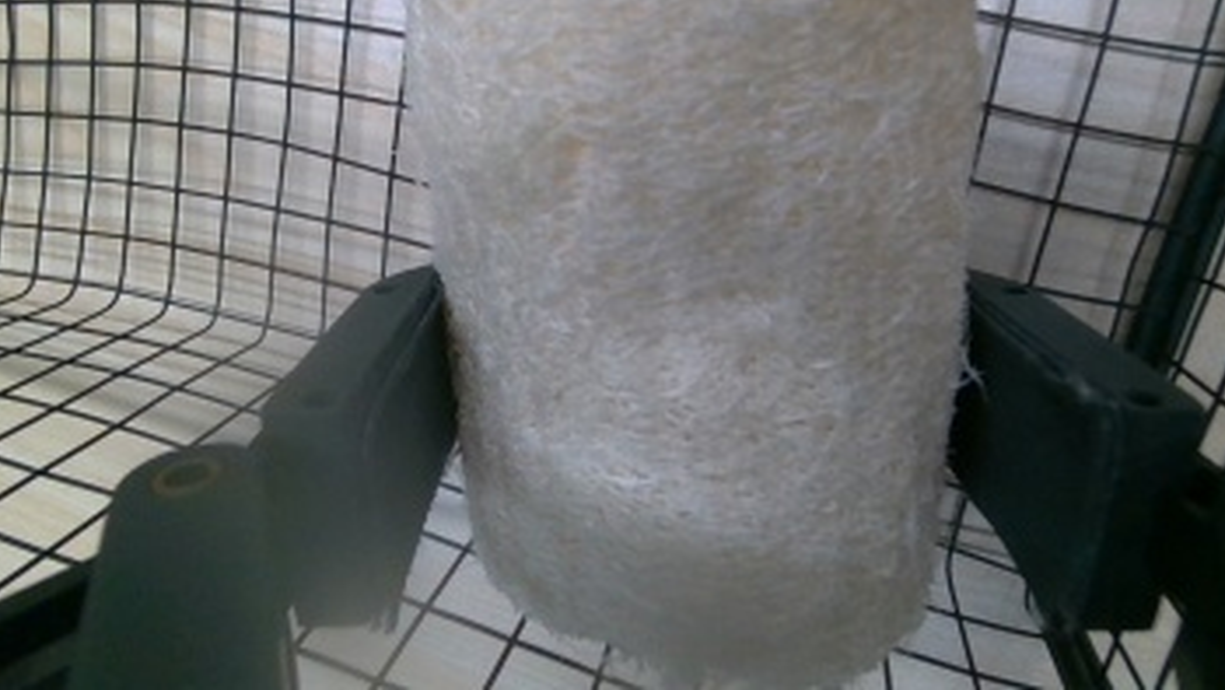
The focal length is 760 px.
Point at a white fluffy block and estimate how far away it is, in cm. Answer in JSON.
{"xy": [691, 57], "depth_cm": 5.4}
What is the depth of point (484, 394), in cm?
7.4
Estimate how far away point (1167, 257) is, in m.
0.117
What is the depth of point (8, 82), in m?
0.175
